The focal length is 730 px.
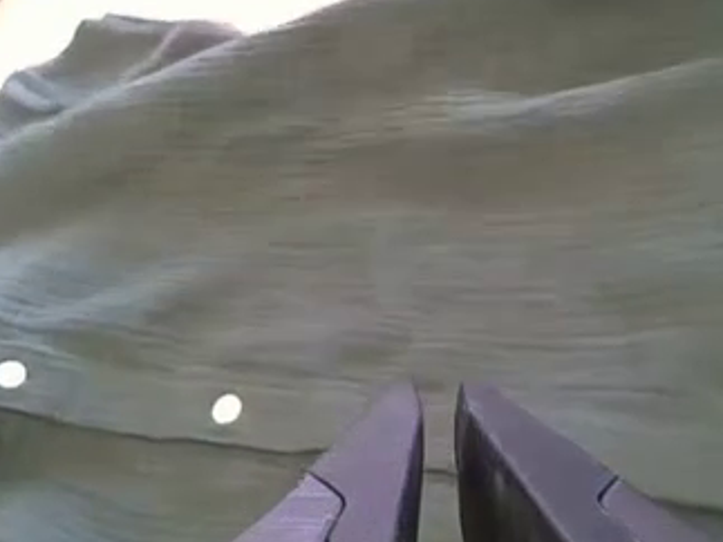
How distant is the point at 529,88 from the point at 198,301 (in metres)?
0.158

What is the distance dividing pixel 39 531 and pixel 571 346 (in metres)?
0.209

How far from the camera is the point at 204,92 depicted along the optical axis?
0.321 m

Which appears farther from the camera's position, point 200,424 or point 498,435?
point 200,424

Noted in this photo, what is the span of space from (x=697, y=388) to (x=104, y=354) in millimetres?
223

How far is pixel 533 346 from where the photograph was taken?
0.787 feet

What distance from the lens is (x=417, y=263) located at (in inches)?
10.72

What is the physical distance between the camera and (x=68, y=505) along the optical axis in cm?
27.5

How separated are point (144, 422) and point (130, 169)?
11.7 centimetres

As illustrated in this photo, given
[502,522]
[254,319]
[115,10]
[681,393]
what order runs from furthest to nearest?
[115,10] → [254,319] → [681,393] → [502,522]

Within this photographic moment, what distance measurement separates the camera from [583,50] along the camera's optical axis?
0.928ft

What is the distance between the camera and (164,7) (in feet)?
1.465

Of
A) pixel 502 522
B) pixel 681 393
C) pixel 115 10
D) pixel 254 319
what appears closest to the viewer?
pixel 502 522

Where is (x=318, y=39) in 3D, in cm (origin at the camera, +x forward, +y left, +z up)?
(31.4, 1.9, 10.0)

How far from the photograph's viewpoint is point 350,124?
303mm

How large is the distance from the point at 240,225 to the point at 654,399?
17.5 cm

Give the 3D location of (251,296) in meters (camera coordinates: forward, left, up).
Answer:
(0.293, 0.045, -0.011)

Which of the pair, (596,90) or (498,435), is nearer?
(498,435)

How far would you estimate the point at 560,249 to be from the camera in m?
0.253

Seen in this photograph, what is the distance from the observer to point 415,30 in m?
0.303

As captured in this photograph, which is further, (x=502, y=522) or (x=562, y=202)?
(x=562, y=202)

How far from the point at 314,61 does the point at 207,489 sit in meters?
0.181

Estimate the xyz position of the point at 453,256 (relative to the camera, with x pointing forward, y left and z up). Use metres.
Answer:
(0.268, -0.034, 0.005)
